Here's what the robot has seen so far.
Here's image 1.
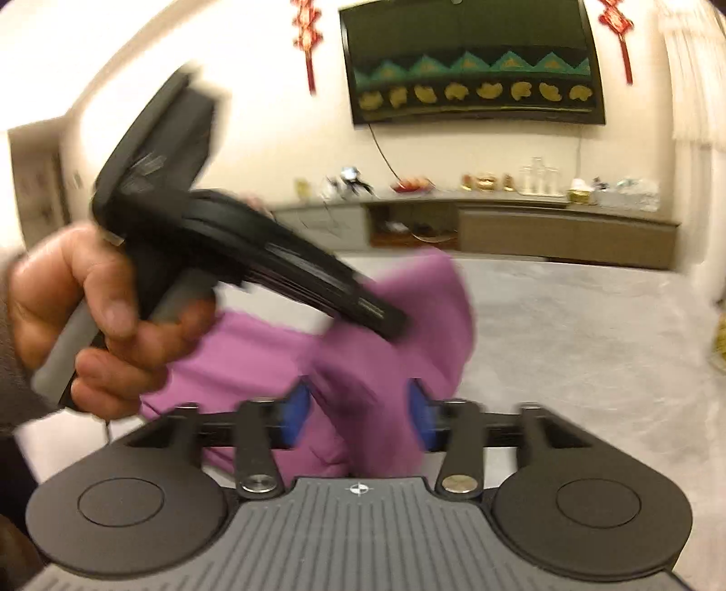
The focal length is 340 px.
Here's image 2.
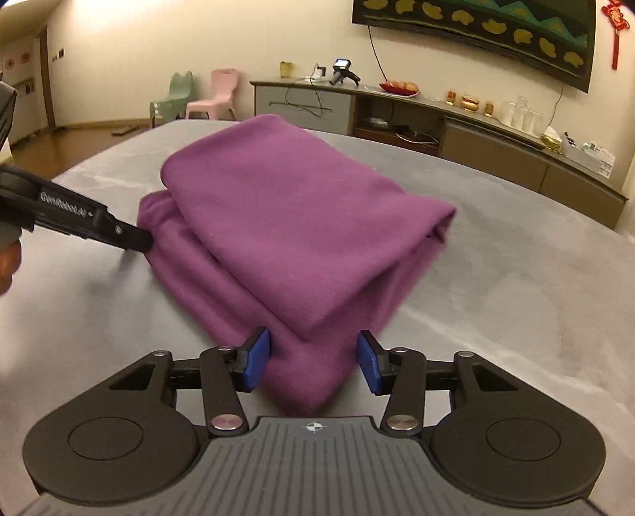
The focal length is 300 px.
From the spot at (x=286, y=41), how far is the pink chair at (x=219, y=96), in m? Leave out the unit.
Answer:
0.67
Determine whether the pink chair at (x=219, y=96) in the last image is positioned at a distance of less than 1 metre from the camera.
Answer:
no
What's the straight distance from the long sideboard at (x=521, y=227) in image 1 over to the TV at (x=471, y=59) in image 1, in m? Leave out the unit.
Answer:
0.96
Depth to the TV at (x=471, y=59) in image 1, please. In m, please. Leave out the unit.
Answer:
1.39
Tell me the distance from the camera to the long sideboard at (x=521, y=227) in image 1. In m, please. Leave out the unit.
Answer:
1.49
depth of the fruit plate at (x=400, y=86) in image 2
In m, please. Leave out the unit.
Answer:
1.36
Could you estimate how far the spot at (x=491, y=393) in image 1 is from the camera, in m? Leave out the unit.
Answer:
0.31
